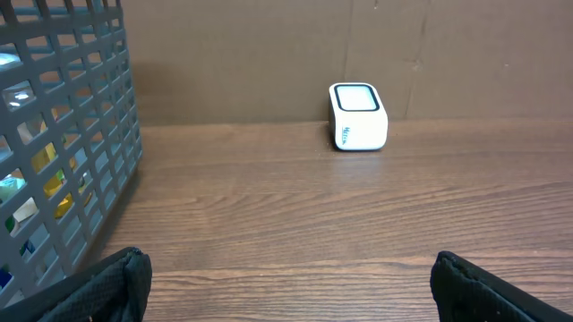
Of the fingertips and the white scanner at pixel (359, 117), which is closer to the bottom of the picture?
the fingertips
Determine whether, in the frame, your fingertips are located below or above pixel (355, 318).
above
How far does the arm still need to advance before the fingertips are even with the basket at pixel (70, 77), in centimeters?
17.1
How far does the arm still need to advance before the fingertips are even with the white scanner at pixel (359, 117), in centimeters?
39.9
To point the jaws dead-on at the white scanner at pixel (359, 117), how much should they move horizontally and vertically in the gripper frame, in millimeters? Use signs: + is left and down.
(-120, +75)
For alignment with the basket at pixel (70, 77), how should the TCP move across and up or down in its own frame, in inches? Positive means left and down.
(+7.0, -1.2)
